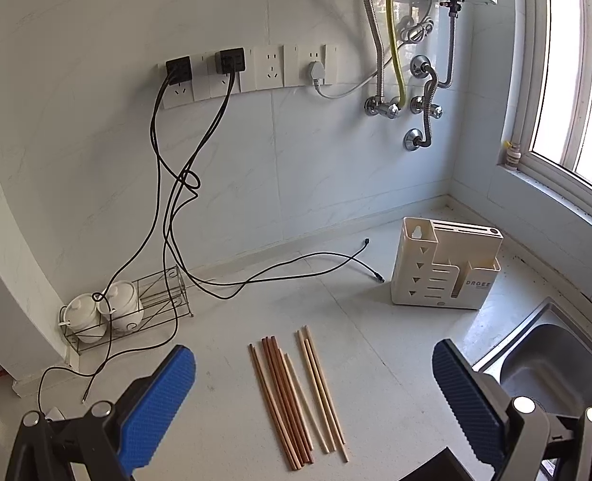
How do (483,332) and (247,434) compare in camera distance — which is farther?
(483,332)

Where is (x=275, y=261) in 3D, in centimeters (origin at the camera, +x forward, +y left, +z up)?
(70.9, 5.0, -5.0)

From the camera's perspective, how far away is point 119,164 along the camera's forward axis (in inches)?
18.09

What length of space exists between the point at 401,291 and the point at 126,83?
643mm

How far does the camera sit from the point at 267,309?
1.926ft

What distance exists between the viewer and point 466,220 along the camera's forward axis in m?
0.82

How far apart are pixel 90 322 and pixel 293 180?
537mm

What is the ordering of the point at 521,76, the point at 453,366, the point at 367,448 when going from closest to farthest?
1. the point at 453,366
2. the point at 367,448
3. the point at 521,76

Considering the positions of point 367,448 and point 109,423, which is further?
point 367,448

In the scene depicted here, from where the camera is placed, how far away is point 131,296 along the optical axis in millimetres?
523

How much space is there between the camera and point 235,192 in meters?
0.60

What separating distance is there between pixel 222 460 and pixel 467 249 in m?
0.57

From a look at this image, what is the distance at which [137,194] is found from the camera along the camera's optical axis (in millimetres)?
507

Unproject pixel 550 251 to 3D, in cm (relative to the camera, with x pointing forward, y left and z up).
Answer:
(56.8, -68.0, -1.1)

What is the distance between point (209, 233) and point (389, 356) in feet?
1.46

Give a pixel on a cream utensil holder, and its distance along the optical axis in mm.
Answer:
(446, 269), 490 mm

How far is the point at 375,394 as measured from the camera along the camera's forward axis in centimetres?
41.7

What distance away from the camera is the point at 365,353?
48.5 cm
